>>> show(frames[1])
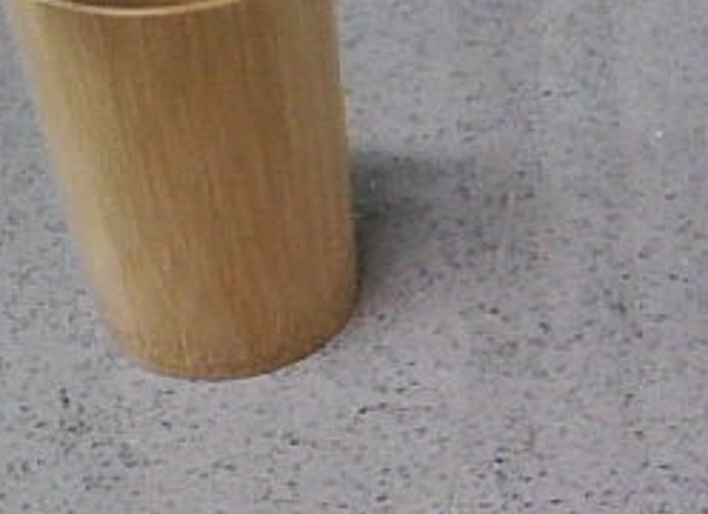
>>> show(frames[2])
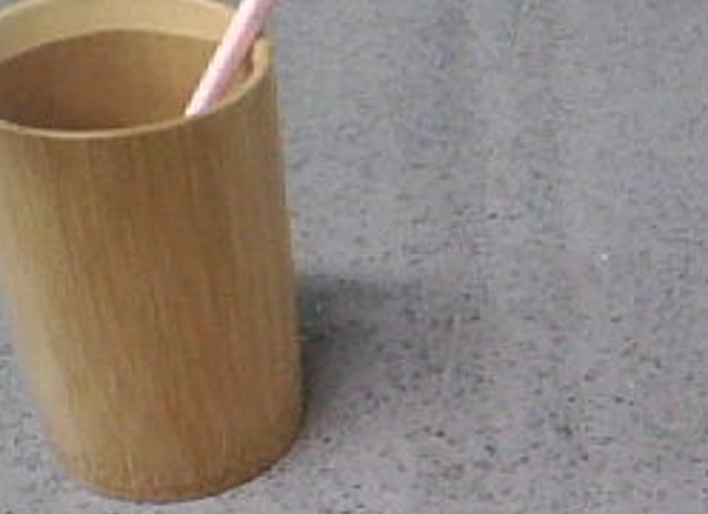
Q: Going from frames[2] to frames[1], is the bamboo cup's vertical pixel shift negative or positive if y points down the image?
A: Negative.
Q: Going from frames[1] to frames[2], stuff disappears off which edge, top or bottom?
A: Bottom.
